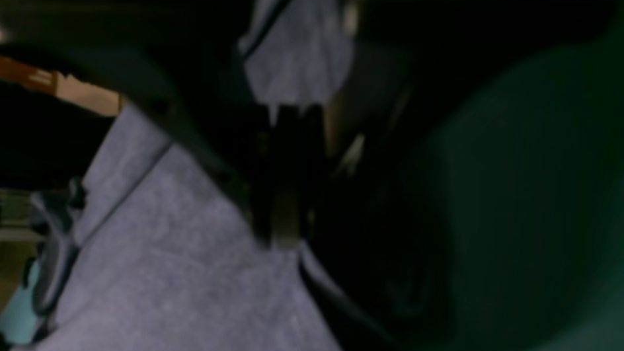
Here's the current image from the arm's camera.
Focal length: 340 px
Operator: What's the camera's distance to the point at (x=505, y=140)? I need it in centimeters. Reply in plain English.
Robot: It's roughly 10.9 centimeters from the lens.
Operator: Which object has the greater depth, the point at (x=545, y=73) or the point at (x=175, y=168)? Reply in plain English.
Robot: The more distant is the point at (x=175, y=168).
Operator: What's the camera's distance to the point at (x=503, y=123)? I need it in centimeters. Reply in plain English.
Robot: It's 11.1 centimeters away.
Operator: The point at (x=170, y=164) — depth? I need it in centimeters. Reply in plain English.
Robot: Maybe 26.7 centimeters.
Operator: What's the range from the camera to the point at (x=606, y=265)? I need it in centimeters. Reply in plain English.
Robot: Looks like 8.7 centimeters.
Operator: Compute the norm of the vector from the point at (x=170, y=164) to the point at (x=545, y=73). I need it in centimeters. Reply in plain English.
Robot: About 24.2 centimeters apart.
Operator: Please determine how far apart the point at (x=503, y=123) and the point at (x=505, y=140) are. I need it in centimeters. Reply in plain English.
Robot: It's about 0.5 centimeters.
Operator: What is the Euclidean distance between the point at (x=606, y=265) and the point at (x=175, y=168)? I need it in centimeters. Reply in plain English.
Robot: That's roughly 24.9 centimeters.
